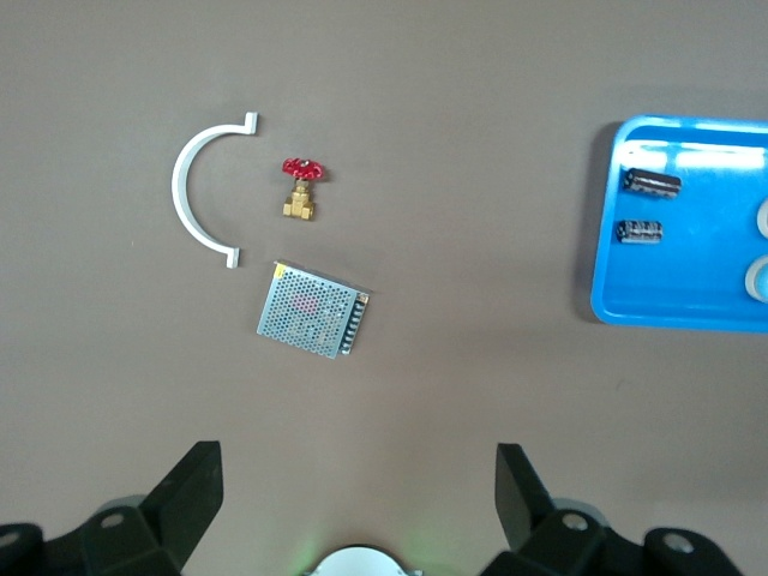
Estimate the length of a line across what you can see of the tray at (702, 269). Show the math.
Actual span ≈ 26.6 cm
Edge pixels: (673, 328), (683, 117)
Apparent span = sqrt((683 - 673)^2 + (328 - 117)^2) = 211 px
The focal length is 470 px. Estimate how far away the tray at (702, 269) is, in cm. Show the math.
Distance = focal length * actual span / apparent span = 470 * 26.6 / 211 = 59.3 cm
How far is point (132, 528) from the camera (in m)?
0.102
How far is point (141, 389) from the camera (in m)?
0.669
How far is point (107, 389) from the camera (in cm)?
67.0
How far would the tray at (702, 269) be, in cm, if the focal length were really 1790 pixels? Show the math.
Distance = focal length * actual span / apparent span = 1790 * 26.6 / 211 = 225.7 cm
